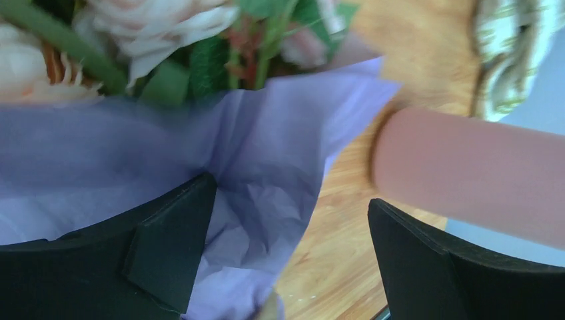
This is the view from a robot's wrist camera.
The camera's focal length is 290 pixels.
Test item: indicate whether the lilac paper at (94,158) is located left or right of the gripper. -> I'd say left.
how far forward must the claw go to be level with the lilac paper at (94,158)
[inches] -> I'd say 0.4 inches.
